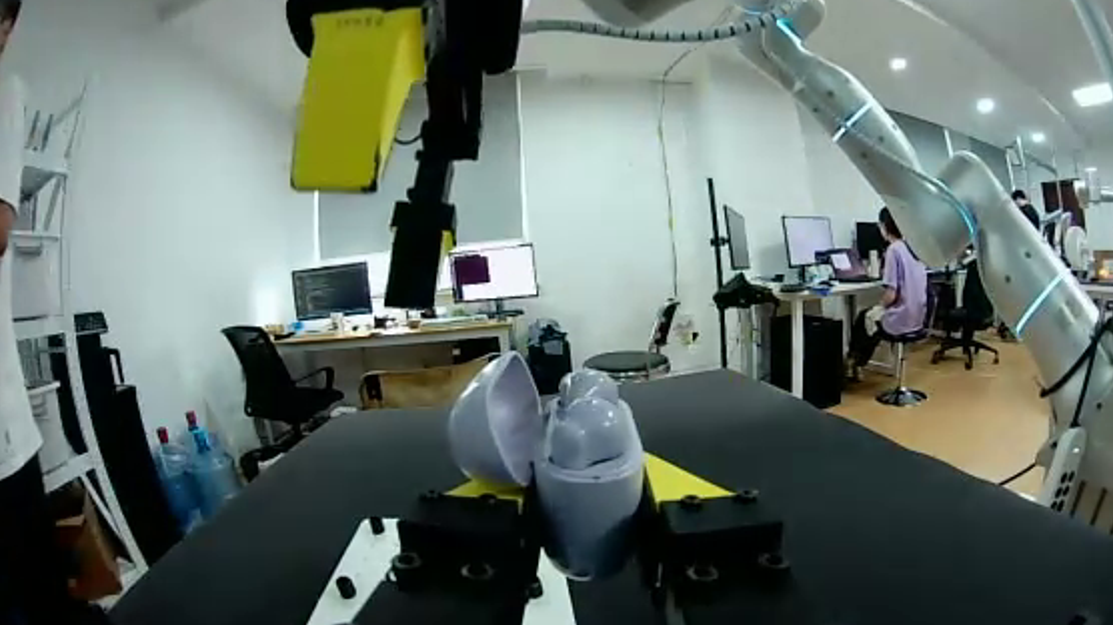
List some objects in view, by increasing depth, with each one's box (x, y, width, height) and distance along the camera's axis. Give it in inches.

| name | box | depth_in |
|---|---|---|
| black office chair | [585, 300, 94, 83] | 65.8 |
| round black stool | [585, 351, 86, 32] | 65.8 |
| black office chair | [222, 327, 122, 110] | 65.9 |
| black office chair | [877, 327, 52, 80] | 75.6 |
| black computer tower | [769, 315, 76, 94] | 86.3 |
| computer monitor | [725, 206, 26, 64] | 91.2 |
| computer monitor | [292, 262, 80, 59] | 96.3 |
| laptop | [821, 248, 54, 34] | 97.9 |
| computer monitor | [783, 216, 52, 52] | 101.2 |
| computer monitor | [450, 244, 88, 60] | 103.2 |
| computer monitor | [855, 222, 32, 38] | 109.2 |

